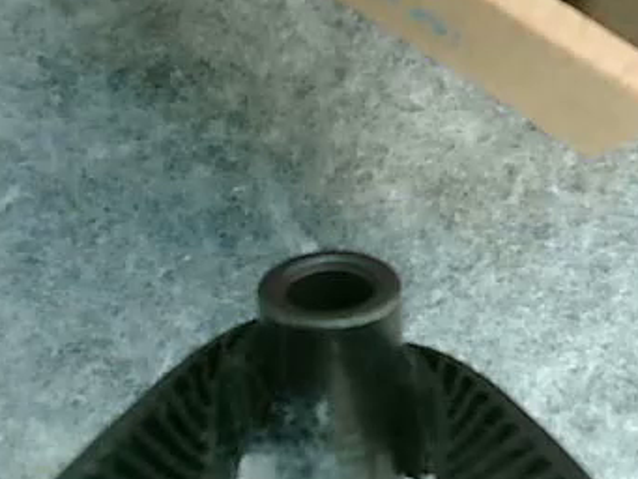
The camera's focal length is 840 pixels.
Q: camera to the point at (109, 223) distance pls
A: 167 millimeters
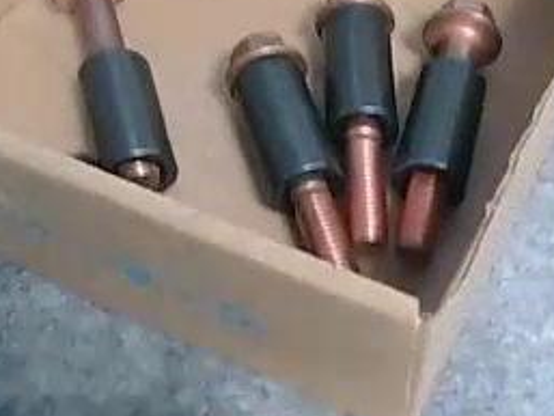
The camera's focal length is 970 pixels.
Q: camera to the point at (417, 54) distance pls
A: 264 millimeters
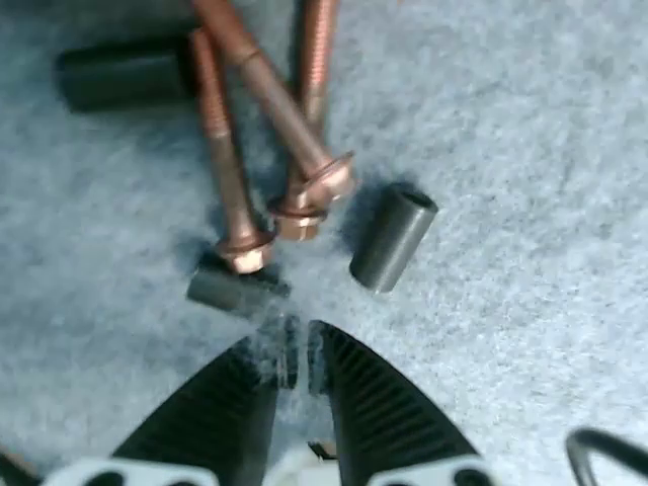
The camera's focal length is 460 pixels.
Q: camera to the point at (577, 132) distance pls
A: 145 millimeters
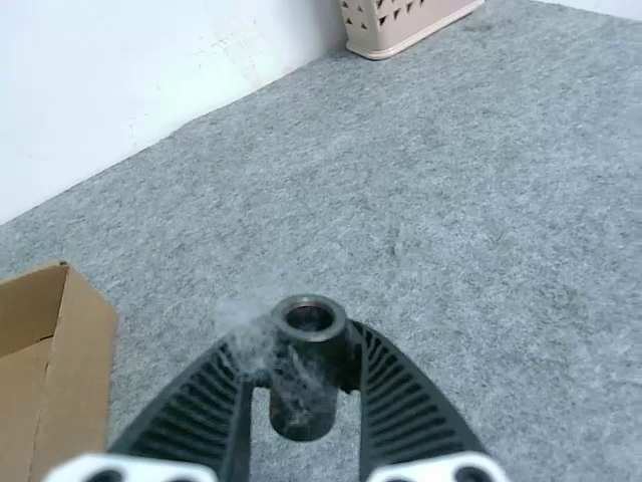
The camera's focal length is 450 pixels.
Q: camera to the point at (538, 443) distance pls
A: 182 millimeters
